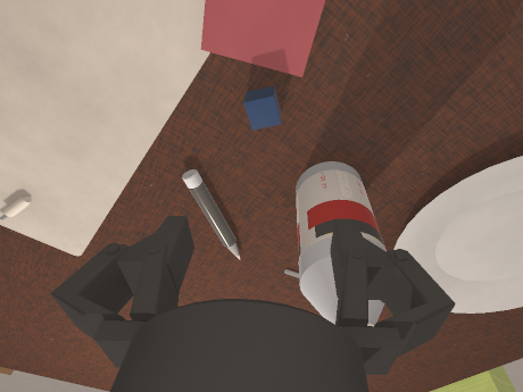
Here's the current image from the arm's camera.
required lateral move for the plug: Left
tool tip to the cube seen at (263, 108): 5.3in
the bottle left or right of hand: Right
